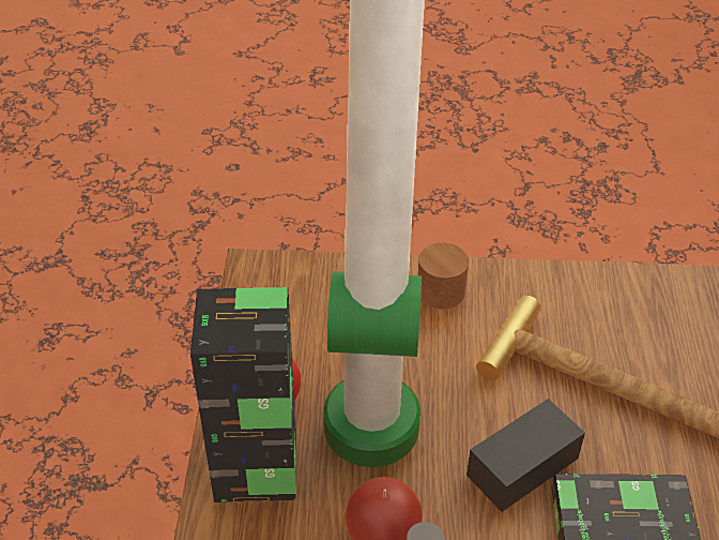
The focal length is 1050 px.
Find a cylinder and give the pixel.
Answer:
[443,274]

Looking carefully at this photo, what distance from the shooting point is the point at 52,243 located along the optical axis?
8.279 ft

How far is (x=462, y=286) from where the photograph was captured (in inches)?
45.83

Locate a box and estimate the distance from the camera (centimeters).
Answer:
[246,392], 88.1 centimeters

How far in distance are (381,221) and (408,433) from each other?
25.4 cm

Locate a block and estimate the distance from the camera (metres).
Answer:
(524,454), 0.985 metres

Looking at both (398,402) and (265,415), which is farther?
(398,402)

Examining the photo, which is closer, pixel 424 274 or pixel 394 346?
pixel 394 346

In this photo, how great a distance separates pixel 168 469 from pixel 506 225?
1.027m

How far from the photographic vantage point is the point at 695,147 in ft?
9.223

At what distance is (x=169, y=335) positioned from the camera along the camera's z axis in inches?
91.40

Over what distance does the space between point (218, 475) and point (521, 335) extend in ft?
1.167

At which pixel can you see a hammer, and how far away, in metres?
(628, 387), 1.069 metres

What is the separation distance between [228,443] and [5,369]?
1468 mm

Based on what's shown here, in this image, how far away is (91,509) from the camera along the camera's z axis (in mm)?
2012

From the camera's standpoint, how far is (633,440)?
1050 millimetres

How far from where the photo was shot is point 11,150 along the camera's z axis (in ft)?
9.085

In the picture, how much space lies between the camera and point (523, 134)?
2842 millimetres

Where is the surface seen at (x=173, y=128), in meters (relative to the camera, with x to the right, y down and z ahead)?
(-0.499, -0.382, 2.844)

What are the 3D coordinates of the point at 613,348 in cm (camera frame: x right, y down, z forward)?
(27.6, 8.6, 113.5)

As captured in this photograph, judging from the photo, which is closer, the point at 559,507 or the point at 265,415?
the point at 265,415
